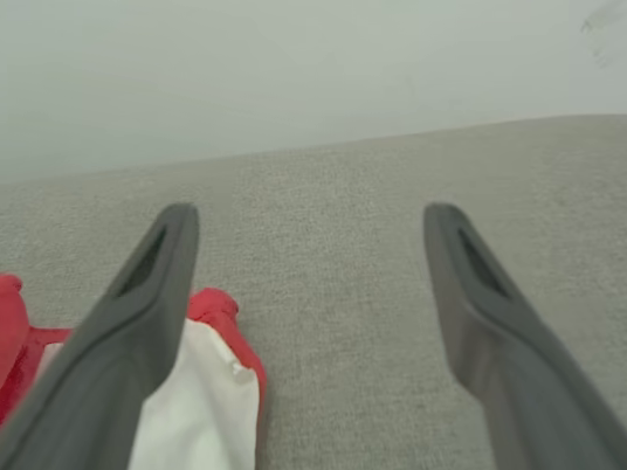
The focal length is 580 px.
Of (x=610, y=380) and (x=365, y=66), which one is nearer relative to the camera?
(x=610, y=380)

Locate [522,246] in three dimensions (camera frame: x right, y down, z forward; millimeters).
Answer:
(111, 5, 305)

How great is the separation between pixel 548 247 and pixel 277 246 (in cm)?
14.4

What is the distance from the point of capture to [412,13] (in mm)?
569

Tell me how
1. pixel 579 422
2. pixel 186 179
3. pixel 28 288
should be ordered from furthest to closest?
pixel 186 179 → pixel 28 288 → pixel 579 422

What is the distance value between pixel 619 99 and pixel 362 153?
0.392 meters

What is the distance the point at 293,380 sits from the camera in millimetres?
241

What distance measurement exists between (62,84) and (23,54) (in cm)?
4.7

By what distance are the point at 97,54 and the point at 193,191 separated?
0.278 m

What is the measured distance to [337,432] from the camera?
22.2 centimetres

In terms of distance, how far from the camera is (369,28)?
1.884 feet

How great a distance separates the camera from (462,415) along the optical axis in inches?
8.81

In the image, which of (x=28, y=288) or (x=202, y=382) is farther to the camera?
(x=28, y=288)

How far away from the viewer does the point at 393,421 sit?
224mm

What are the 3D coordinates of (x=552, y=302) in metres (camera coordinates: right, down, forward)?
(0.111, 0.031, 0.269)

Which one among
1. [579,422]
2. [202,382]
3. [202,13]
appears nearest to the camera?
[579,422]

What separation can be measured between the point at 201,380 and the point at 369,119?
1.572ft

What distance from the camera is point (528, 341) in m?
0.078

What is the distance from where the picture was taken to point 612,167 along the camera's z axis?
1.209ft

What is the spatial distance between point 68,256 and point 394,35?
40.4 centimetres

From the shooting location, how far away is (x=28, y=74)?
0.579 metres

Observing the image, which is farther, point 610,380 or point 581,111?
point 581,111

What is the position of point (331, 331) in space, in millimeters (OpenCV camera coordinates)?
(8, 43, 262)
